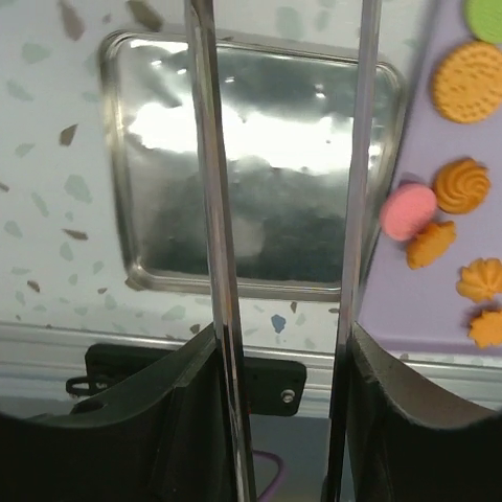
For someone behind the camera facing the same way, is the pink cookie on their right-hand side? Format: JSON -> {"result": "yes"}
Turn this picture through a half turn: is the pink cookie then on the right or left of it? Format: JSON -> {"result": "left"}
